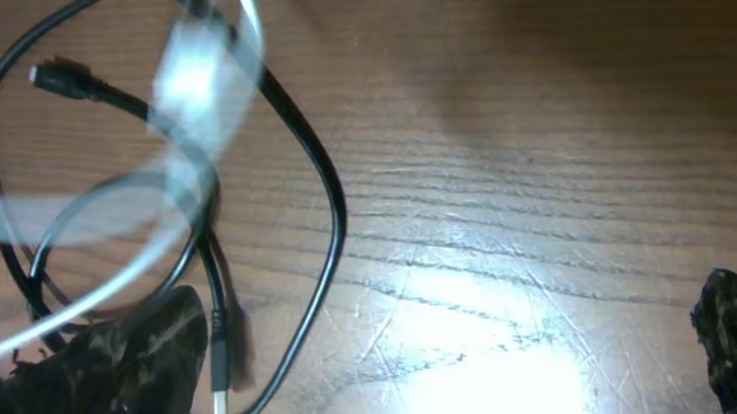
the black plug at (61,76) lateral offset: Left 16 centimeters
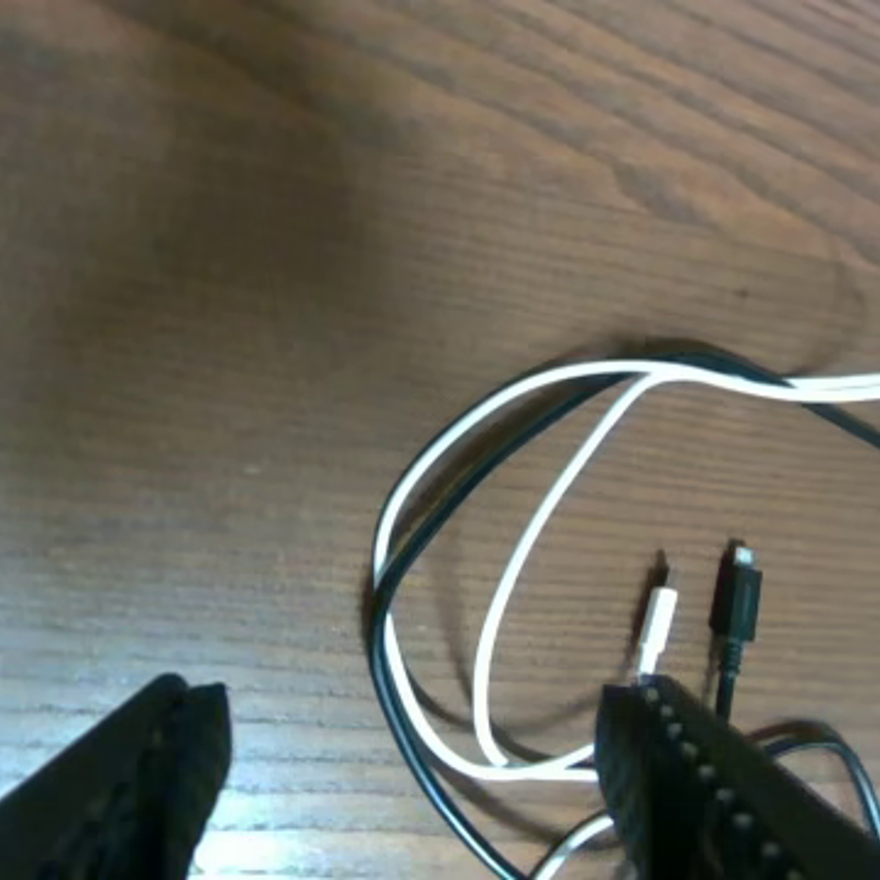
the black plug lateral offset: Right 9 centimeters
